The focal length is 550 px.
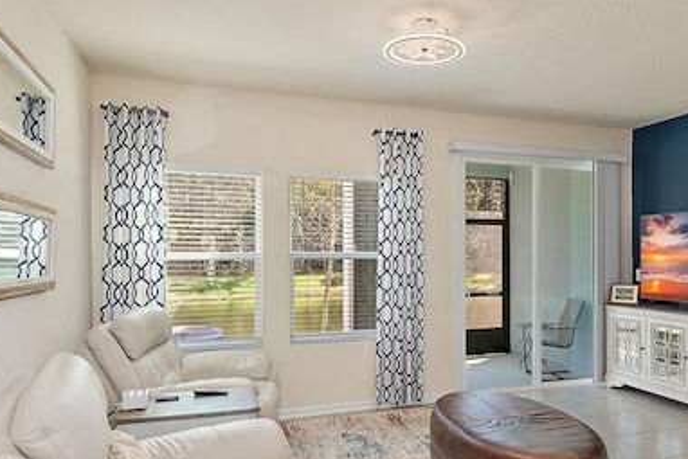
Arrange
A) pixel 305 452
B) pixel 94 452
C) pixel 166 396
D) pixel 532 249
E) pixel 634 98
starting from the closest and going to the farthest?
pixel 94 452, pixel 166 396, pixel 305 452, pixel 634 98, pixel 532 249

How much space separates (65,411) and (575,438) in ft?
7.37

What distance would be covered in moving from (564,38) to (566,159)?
7.46 feet

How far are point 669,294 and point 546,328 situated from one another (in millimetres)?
1186

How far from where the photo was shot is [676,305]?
4739 mm

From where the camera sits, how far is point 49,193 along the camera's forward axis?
309 centimetres

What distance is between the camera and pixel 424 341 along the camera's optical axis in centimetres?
488

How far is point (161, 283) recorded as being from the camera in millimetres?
4257

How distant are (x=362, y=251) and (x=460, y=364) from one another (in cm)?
140

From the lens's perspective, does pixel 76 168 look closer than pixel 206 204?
Yes

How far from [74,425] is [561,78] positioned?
382 centimetres

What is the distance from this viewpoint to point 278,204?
461cm

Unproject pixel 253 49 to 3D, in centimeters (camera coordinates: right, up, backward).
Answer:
(-56, 115, -367)

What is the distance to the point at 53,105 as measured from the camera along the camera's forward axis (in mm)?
3115

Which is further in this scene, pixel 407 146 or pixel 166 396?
pixel 407 146

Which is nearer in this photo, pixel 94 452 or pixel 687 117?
pixel 94 452

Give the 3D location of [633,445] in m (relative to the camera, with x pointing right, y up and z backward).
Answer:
(2.05, -1.53, -3.62)

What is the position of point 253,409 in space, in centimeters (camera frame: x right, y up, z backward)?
(-43, -88, -270)

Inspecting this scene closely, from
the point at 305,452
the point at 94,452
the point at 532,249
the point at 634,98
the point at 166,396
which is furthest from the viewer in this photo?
the point at 532,249

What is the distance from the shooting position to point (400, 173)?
15.8 feet

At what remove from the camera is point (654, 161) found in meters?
5.33

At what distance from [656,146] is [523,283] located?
195 cm

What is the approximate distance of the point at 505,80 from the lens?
13.5 ft
